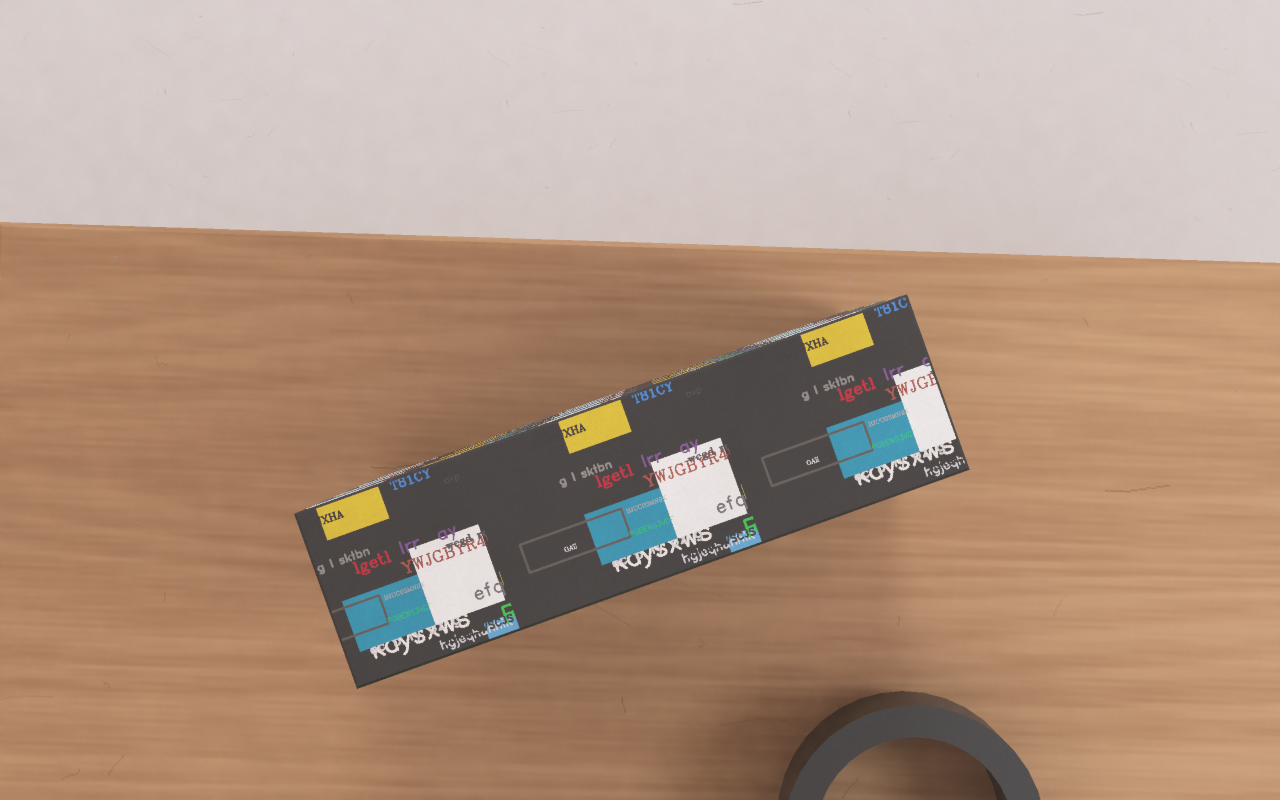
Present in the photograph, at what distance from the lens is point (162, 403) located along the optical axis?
1.129 metres

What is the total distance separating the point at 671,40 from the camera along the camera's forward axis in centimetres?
184.4

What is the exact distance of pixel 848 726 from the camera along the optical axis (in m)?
1.082

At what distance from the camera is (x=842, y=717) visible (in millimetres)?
1104

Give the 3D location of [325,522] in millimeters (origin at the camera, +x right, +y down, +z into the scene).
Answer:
(-95, 37, 858)

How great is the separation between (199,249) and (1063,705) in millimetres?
389

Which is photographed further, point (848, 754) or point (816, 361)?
point (848, 754)

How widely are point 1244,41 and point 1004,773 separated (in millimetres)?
887

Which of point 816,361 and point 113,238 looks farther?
point 113,238

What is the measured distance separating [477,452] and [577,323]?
0.905 ft

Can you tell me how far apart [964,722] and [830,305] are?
0.571 ft

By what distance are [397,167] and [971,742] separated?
862 millimetres

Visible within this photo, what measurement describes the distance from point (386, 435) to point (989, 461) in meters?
0.240

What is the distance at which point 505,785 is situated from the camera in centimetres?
113.0

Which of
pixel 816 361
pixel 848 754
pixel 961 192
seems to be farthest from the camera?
pixel 961 192

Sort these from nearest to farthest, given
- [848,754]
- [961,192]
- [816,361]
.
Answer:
[816,361] < [848,754] < [961,192]

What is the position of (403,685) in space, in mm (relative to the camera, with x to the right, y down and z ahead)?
(-94, 114, 1130)

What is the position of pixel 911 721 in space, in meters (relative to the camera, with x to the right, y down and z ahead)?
(0.104, 0.123, 1.082)

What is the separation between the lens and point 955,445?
2.813 feet

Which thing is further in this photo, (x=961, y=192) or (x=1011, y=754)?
(x=961, y=192)

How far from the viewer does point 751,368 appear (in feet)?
2.812

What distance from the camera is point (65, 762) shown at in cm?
113.0

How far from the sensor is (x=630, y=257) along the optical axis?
1128 millimetres
